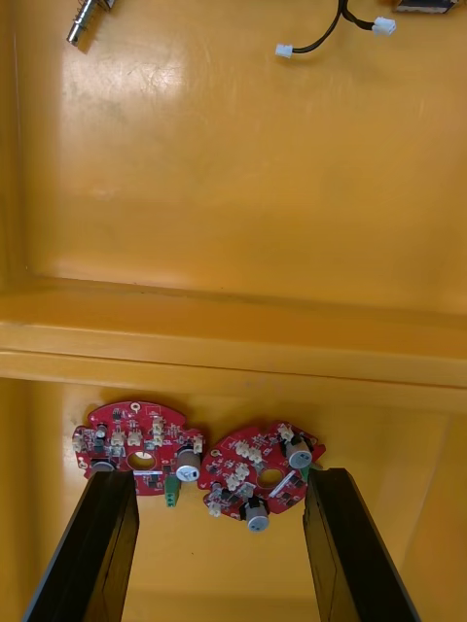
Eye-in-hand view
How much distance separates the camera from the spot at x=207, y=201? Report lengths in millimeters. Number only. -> 227
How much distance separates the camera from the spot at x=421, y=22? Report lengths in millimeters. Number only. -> 201
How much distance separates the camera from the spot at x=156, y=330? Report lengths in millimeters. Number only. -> 186
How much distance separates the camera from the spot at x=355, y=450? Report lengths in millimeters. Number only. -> 280
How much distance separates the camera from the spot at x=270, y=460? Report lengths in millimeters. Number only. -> 267
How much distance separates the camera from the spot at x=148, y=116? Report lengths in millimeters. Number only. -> 212
